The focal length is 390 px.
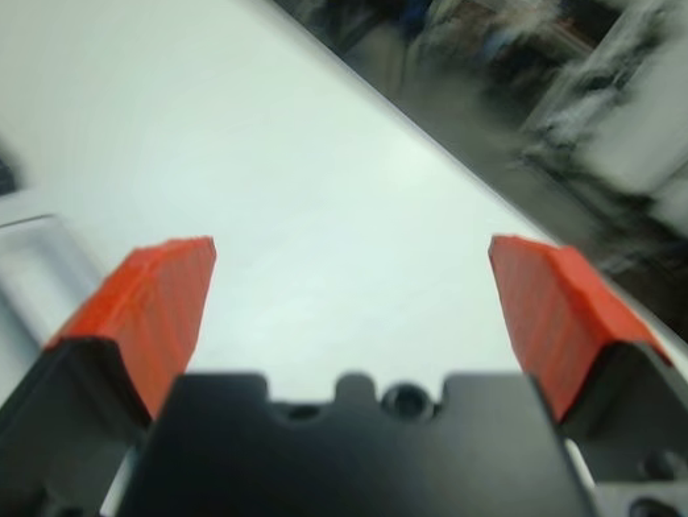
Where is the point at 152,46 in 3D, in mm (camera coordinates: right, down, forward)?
(-240, -264, 509)

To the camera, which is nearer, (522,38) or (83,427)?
(83,427)

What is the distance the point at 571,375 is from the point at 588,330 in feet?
0.036

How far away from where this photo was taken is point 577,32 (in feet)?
9.478

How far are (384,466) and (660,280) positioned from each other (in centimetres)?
299.5

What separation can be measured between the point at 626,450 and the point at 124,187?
373 mm

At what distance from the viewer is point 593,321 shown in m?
0.076

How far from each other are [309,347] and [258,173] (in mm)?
209

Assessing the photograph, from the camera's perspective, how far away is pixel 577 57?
9.675 feet

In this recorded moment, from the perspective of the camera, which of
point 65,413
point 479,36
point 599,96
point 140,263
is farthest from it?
point 479,36

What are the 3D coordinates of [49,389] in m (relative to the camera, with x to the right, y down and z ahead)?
(-0.047, 0.021, 0.062)

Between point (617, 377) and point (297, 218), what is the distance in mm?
346

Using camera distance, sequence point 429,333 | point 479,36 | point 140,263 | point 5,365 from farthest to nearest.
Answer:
point 479,36
point 429,333
point 5,365
point 140,263

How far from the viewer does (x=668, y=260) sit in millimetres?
2455

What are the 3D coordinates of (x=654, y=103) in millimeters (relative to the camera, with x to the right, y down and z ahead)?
(2082, -1038, 2644)

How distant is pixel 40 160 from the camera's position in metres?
0.325

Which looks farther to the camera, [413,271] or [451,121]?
[451,121]

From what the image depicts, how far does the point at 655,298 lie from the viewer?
7.057ft

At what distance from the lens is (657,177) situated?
107.01 inches

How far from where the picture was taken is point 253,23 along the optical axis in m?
0.689

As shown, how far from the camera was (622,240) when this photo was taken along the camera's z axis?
100.96 inches

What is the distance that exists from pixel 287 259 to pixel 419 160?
1.043 ft

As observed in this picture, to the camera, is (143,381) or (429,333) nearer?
(143,381)
